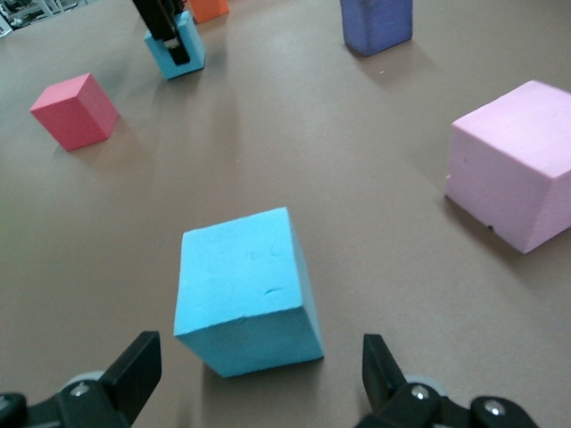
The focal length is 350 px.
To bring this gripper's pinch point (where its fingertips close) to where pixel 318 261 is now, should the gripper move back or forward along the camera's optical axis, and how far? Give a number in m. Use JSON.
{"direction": "forward", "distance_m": 0.067}

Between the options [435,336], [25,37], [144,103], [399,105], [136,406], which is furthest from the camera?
[25,37]

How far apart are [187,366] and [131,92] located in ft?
1.443

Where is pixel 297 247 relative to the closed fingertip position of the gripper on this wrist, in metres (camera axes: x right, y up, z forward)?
(0.016, 0.042, 0.032)

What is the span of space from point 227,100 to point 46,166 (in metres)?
0.236

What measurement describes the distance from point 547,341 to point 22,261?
1.287 ft

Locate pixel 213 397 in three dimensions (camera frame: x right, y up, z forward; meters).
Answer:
(-0.041, -0.100, 0.189)

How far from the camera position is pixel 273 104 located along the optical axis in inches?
14.98

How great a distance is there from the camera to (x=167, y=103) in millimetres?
450

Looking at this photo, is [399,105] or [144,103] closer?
[399,105]

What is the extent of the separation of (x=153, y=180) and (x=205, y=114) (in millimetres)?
111

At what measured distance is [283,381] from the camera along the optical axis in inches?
7.32

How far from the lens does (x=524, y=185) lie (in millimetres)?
173

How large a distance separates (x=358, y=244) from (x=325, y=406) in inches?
3.98

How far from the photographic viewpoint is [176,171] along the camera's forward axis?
0.343 m

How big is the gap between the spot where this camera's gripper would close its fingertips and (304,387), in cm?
4.0

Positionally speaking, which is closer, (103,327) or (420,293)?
(420,293)

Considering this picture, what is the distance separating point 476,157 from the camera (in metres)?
0.194

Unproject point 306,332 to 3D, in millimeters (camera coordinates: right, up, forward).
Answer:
(9, -56, 165)

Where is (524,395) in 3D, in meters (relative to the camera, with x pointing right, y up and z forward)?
(0.107, -0.082, 0.156)

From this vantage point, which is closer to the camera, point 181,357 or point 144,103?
point 181,357

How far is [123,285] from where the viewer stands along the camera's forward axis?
0.260m

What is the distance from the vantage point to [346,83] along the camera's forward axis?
0.373 metres

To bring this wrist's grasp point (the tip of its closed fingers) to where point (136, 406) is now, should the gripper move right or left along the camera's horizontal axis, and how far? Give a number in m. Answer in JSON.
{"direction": "left", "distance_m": 0.045}

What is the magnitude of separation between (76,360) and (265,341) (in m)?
0.146

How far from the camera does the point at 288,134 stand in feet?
1.107

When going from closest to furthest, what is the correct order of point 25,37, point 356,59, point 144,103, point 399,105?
point 399,105
point 356,59
point 144,103
point 25,37
